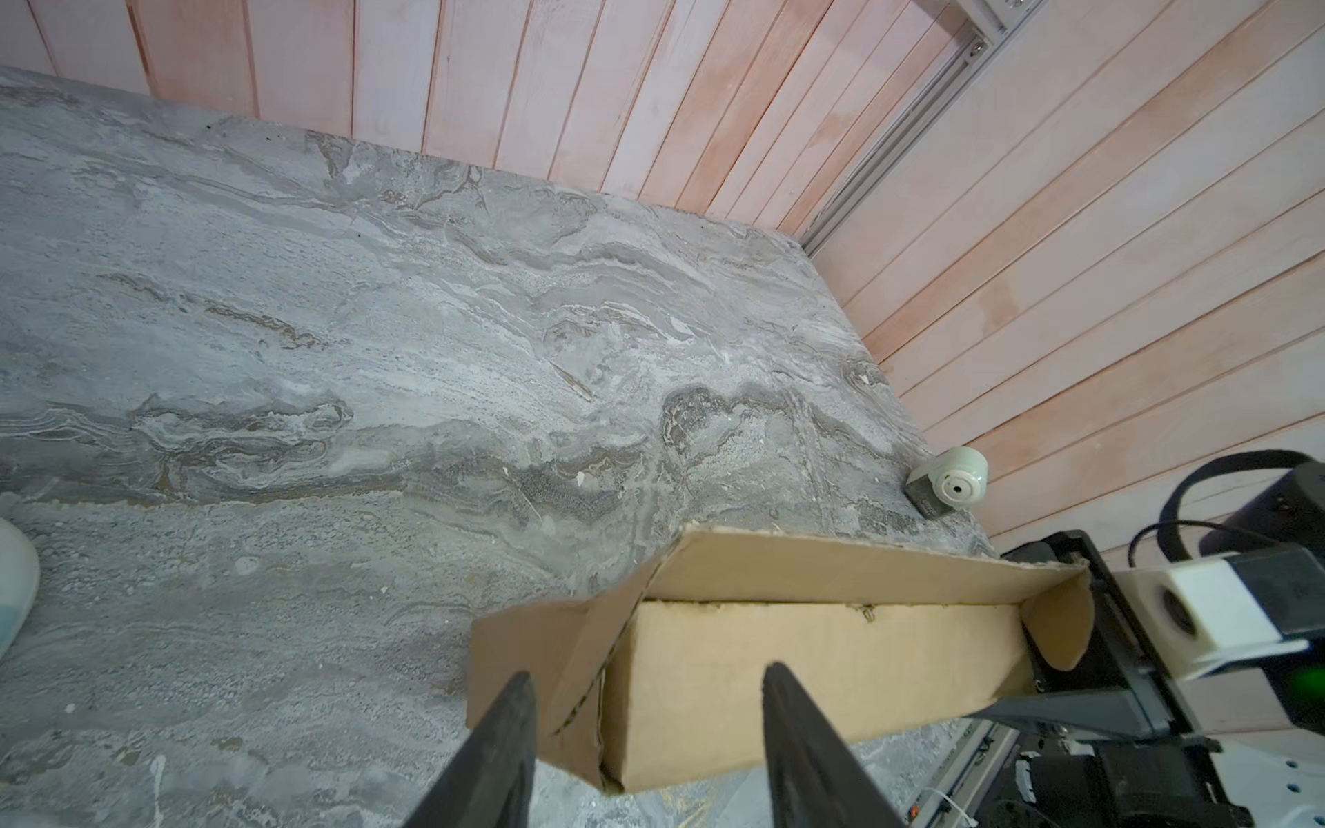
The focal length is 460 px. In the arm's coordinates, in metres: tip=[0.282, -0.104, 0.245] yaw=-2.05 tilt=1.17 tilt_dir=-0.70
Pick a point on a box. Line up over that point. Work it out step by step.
Box: pixel (894, 628)
Going straight down, the gripper lands at: (454, 768)
Gap right in the image ≈ 0.147 m
Gap up in the image ≈ 0.039 m
Image right, in the arm's axes = (cos(yaw), sin(yaw)) = (cos(-2.05), sin(-2.05)) = (-0.461, -0.887)
Image up, in the arm's axes = (-sin(yaw), cos(yaw)) = (0.887, -0.461)
Move = gap right × image right + gap up × image up = 0.147 × (-0.461, -0.887) + 0.039 × (0.887, -0.461) = (-0.033, -0.148) m
Goal = tip + move = (0.282, -0.104) + (-0.033, -0.148) = (0.249, -0.252) m
Length of the move = √((-0.033)² + (-0.148)²) = 0.152 m
Lined up to begin with (within 0.02 m)? 0.152 ≥ 0.02, so no
